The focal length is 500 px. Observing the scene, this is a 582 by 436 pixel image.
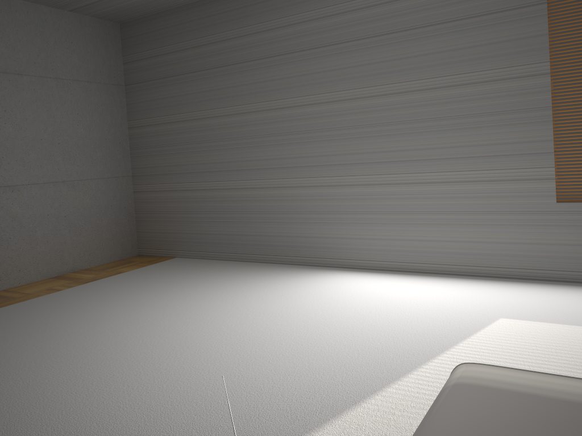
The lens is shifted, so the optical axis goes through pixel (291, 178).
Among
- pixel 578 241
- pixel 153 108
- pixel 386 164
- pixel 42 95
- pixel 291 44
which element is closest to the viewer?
pixel 578 241

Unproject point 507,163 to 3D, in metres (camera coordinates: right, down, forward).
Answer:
(1.87, -0.13, 4.34)

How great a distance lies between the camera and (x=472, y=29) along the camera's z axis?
14.5ft

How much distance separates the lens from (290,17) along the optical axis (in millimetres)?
5365

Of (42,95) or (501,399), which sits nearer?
(501,399)

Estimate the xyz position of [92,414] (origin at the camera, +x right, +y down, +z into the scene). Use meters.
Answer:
(-0.97, 1.16, 2.45)

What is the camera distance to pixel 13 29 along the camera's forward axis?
551 centimetres

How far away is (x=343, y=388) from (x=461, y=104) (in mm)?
2899

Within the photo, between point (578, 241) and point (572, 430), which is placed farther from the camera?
point (578, 241)

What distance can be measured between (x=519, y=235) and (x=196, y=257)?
12.3 feet

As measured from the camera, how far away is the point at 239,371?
2.84 metres

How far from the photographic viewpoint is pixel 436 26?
4574mm

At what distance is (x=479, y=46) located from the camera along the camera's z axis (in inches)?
173

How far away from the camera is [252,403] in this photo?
8.05 feet

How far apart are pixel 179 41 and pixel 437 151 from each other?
3.46 meters

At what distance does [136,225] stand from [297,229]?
8.37ft

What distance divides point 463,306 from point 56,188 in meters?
4.63

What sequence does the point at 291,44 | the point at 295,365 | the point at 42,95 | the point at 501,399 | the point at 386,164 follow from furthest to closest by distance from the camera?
1. the point at 42,95
2. the point at 291,44
3. the point at 386,164
4. the point at 295,365
5. the point at 501,399

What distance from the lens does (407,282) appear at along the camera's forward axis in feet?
14.8

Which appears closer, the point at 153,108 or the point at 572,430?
the point at 572,430

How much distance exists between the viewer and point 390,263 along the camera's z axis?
4.97 metres

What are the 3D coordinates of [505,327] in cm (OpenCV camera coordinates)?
(138, 97, 324)

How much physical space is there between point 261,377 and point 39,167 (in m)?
4.19
